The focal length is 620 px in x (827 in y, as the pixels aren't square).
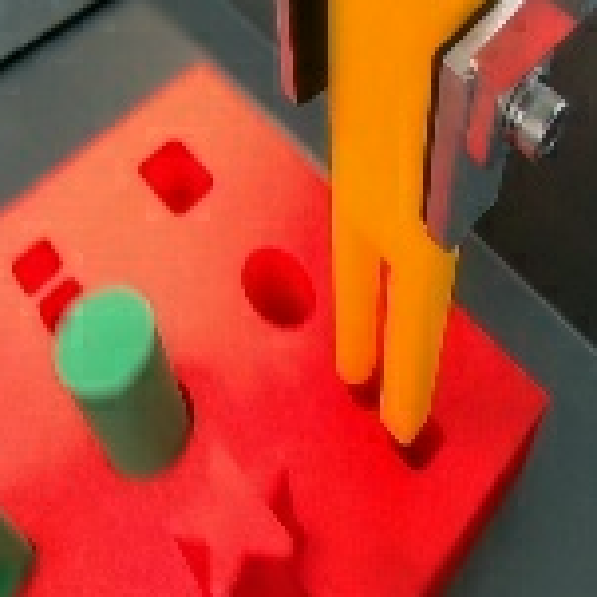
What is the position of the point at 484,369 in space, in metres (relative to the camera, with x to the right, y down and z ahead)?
(0.076, 0.022, 0.249)

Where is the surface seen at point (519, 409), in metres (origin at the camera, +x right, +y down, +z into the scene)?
(0.088, 0.033, 0.240)

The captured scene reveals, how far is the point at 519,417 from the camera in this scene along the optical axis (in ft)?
0.784

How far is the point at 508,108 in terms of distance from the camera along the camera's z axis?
10.8 cm

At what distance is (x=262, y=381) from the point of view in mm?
256

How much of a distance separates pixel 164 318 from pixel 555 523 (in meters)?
0.185

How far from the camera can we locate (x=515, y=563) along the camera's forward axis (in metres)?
0.263

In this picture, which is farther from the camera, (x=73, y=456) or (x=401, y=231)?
(x=73, y=456)

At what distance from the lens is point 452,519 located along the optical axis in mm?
225

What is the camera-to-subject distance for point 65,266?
0.952ft

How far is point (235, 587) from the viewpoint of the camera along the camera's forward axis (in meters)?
0.173

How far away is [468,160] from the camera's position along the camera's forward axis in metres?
0.122

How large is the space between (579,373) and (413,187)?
0.635ft

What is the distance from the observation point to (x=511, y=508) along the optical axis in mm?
273

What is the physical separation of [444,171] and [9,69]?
39.7cm

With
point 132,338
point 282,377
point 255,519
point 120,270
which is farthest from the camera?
point 120,270

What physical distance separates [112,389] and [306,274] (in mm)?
103

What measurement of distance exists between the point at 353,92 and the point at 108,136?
210mm

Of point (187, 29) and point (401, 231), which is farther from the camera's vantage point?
point (187, 29)

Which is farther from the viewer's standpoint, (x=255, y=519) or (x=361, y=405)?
(x=361, y=405)

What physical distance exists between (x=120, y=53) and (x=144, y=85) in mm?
34

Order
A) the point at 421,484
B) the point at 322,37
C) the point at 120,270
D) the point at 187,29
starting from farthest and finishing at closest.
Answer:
the point at 187,29 > the point at 120,270 > the point at 421,484 > the point at 322,37

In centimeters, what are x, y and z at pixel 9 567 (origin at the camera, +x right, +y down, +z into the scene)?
(-9.7, 6.8, 22.0)
